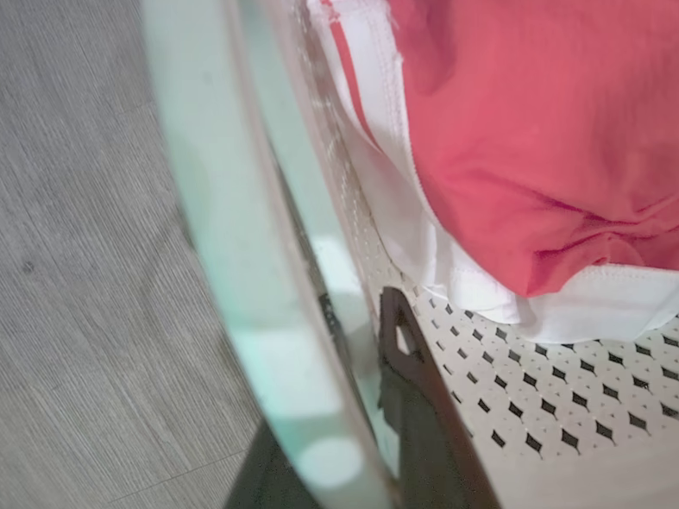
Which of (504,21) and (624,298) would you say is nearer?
(504,21)

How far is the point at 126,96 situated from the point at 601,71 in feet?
1.113

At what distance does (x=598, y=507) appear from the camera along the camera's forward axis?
139 mm

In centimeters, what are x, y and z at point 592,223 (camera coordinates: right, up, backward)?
(10.9, 1.3, -17.2)

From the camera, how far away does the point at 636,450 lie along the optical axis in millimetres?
154

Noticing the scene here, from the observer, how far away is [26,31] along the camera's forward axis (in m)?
0.337

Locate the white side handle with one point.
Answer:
[212,166]

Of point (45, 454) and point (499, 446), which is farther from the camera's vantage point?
point (45, 454)

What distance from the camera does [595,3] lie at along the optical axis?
0.137 metres

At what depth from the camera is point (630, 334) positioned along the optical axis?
191mm

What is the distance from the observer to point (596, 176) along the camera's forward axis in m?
0.154

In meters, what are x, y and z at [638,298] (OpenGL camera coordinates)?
(0.137, -0.020, -0.180)

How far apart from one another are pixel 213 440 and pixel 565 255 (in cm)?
36.7

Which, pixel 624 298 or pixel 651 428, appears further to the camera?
pixel 624 298

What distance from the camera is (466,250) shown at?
16.0 centimetres

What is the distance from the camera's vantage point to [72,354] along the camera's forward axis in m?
0.395

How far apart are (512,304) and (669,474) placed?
85 millimetres

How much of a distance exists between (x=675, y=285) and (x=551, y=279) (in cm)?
6.4
